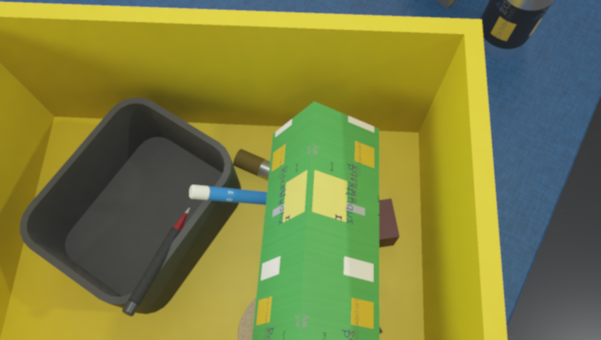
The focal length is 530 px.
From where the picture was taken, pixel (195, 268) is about 0.487 meters away.
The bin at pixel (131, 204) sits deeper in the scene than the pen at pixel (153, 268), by 0.100 meters.
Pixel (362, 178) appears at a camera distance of 0.416 meters.
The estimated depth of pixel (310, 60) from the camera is 0.419 meters.
